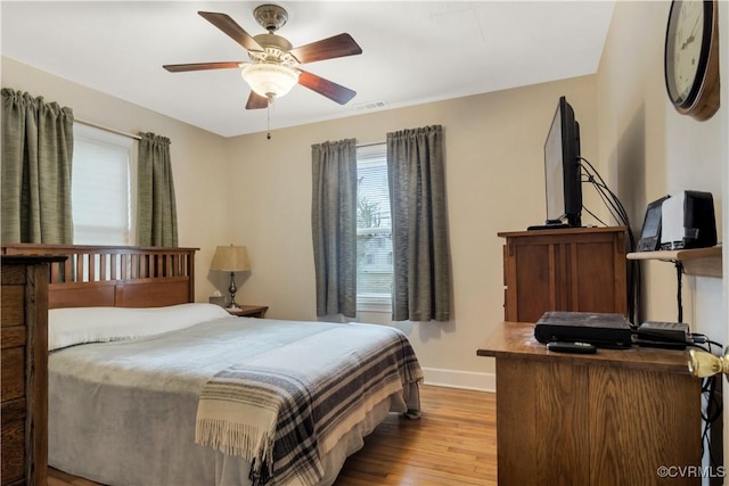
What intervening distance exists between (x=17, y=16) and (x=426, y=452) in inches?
137

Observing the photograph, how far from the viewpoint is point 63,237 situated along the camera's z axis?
2.92 m

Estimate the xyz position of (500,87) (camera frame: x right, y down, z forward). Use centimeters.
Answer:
(115, -132, 336)

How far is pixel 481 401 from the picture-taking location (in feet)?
10.4

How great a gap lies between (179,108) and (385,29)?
2.24m

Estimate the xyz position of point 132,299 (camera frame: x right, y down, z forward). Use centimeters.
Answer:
(-193, 48, 331)

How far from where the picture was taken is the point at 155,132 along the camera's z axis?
3.76 metres

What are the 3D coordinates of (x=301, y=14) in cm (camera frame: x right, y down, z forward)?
(-36, -131, 226)

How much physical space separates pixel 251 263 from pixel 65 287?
73.3 inches

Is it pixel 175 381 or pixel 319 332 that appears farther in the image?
pixel 319 332

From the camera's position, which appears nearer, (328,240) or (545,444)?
(545,444)

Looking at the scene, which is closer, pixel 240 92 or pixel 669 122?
pixel 669 122

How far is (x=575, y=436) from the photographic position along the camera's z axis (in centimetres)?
95

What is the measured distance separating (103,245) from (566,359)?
11.5 ft

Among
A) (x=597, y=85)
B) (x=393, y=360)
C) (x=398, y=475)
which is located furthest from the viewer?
(x=597, y=85)

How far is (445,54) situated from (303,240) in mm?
2300

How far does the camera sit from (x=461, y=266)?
3.54 meters

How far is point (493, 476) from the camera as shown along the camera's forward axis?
2.07m

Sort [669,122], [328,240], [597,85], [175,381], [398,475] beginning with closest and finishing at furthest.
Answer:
[669,122] < [175,381] < [398,475] < [597,85] < [328,240]

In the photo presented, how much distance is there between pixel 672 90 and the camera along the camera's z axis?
3.98 ft

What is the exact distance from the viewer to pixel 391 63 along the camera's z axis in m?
2.90

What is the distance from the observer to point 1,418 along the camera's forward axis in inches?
36.6

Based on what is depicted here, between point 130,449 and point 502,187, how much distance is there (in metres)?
3.11
